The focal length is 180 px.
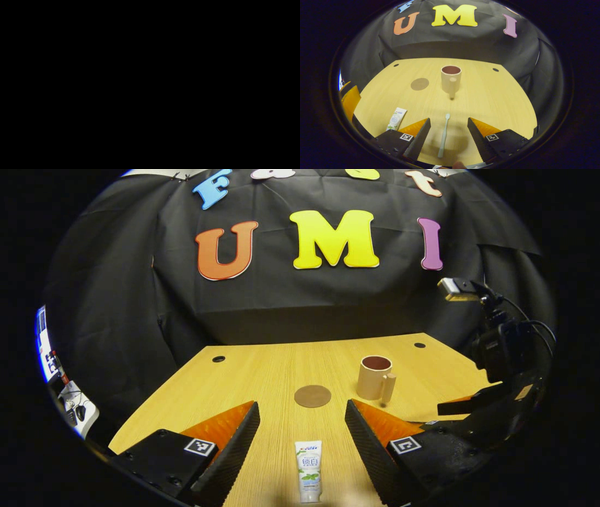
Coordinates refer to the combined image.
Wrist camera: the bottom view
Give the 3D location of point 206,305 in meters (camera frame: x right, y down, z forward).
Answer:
(-0.397, -0.155, 0.655)

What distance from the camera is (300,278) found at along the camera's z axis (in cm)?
63.3

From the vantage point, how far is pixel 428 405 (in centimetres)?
29.0

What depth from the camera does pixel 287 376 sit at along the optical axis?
18.86 inches

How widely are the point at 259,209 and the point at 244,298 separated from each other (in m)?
0.46

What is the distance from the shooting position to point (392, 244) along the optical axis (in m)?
0.55

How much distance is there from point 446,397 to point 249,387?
51.3cm

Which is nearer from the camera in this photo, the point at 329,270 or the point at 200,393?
the point at 200,393

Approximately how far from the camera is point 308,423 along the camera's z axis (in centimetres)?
31.0

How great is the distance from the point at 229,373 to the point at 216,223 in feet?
2.38

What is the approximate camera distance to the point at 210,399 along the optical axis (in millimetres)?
381

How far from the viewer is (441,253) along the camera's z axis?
512 mm

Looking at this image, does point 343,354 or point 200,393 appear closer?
point 200,393

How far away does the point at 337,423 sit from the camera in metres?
0.30

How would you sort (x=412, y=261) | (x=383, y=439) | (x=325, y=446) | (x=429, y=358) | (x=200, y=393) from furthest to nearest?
1. (x=412, y=261)
2. (x=429, y=358)
3. (x=200, y=393)
4. (x=325, y=446)
5. (x=383, y=439)

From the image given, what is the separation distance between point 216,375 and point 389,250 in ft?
2.70

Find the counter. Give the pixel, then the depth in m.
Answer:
(262, 378), 0.477 m

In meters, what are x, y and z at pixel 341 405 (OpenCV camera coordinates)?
(0.090, 0.169, 0.353)
